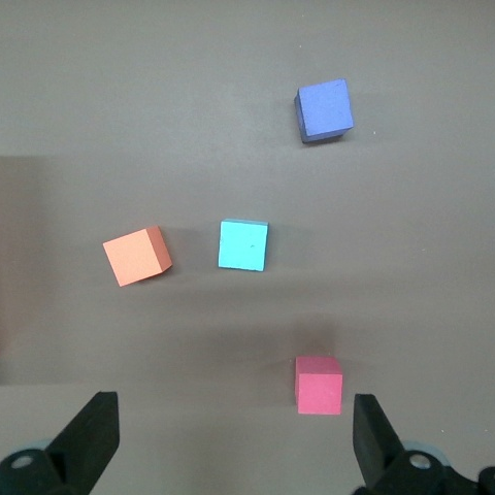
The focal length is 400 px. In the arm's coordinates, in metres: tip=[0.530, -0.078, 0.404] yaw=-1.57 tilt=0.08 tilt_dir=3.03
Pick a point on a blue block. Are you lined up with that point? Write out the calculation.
Blue block: at (242, 246)
Going straight down, the gripper lands at: (257, 253)
Error right in the picture ≈ -0.019 m
Error up in the picture ≈ 0.010 m
Picture right, in the arm's axes = (cos(yaw), sin(yaw)) = (cos(-1.57), sin(-1.57)) = (0.001, -1.000)
Picture up, in the arm's axes = (-sin(yaw), cos(yaw)) = (1.000, 0.001)
Move = error right * picture right + error up * picture up = -0.019 * (0.001, -1.000) + 0.010 * (1.000, 0.001) = (0.010, 0.019) m
Goal = tip + move = (0.530, -0.078) + (0.010, 0.019) = (0.540, -0.059) m
Length of the move = sqrt(0.010^2 + 0.019^2) = 0.021 m
Lined up (within 0.02 m)? 0.021 >= 0.02, so no
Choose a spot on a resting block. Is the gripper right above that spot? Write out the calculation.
Resting block: at (318, 384)
Going straight down, the gripper lands at: (257, 253)
Error right in the picture ≈ 0.077 m
Error up in the picture ≈ -0.179 m
Picture right, in the arm's axes = (cos(yaw), sin(yaw)) = (cos(-1.57), sin(-1.57)) = (0.001, -1.000)
Picture up, in the arm's axes = (-sin(yaw), cos(yaw)) = (1.000, 0.001)
Move = error right * picture right + error up * picture up = 0.077 * (0.001, -1.000) + (-0.179) * (1.000, 0.001) = (-0.179, -0.077) m
Goal = tip + move = (0.530, -0.078) + (-0.179, -0.077) = (0.351, -0.155) m
Length of the move = sqrt((-0.179)^2 + (-0.077)^2) = 0.195 m
Lined up (within 0.02 m)? 0.195 >= 0.02, so no
